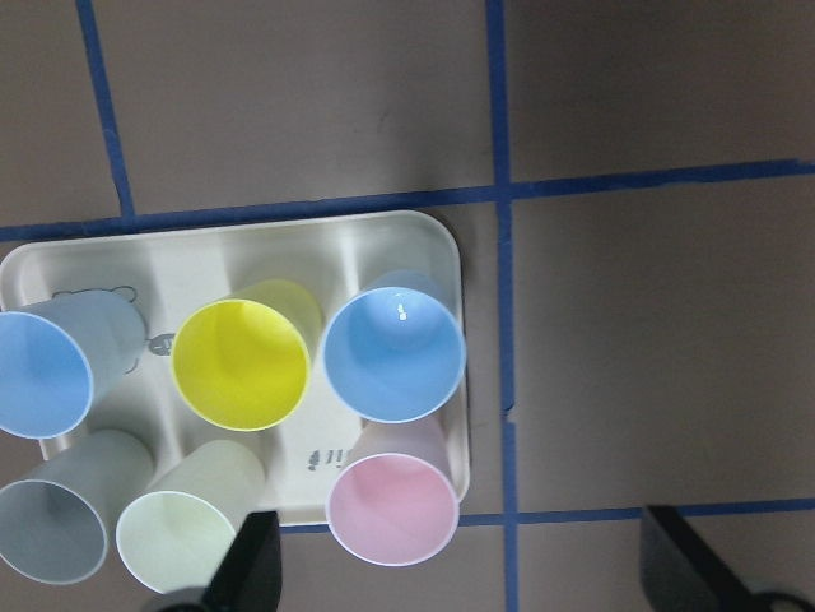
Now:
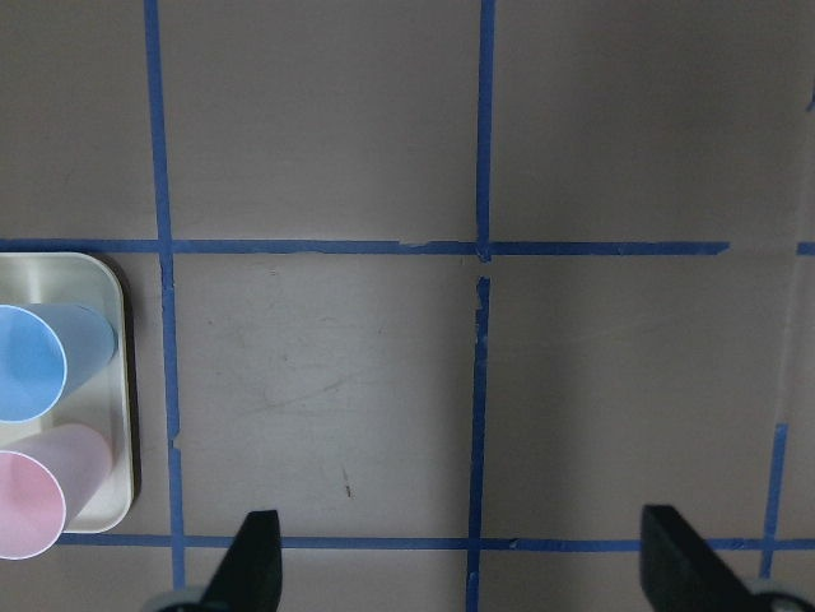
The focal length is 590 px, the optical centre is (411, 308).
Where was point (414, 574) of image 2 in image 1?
[779, 539]
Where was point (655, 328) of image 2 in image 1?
out of view
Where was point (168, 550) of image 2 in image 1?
[501, 528]
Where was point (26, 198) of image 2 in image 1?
[332, 148]
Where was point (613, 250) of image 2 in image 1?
out of view
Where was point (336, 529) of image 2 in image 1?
[692, 498]
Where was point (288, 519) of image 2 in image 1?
[637, 490]
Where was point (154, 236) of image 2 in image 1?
[491, 181]
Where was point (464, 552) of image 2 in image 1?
out of view
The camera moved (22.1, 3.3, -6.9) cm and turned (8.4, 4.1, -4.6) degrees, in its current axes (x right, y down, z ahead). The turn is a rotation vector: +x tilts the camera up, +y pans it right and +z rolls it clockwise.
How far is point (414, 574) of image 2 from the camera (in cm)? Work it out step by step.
Match in image 1: (779, 539)
Lens distortion: small
Without the rotation = (779, 539) rotated by (-8.4, -4.1, 4.6) degrees = (724, 662)
Parallax in x = 724 - 414 = 310 px
Pixels from centre = 724 - 411 = 313 px
Depth = (focal length * move right - pixels from centre * move ahead) / parallax = (590 * 22.1 - 313 * (-6.9)) / 310 = (13039 - (-2159.7)) / 310 = 15198.7 / 310 = 49.0 cm
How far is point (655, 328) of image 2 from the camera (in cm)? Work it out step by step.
Match in image 1: out of view, so can't triangulate
Estimated depth ≈ 45.8 cm
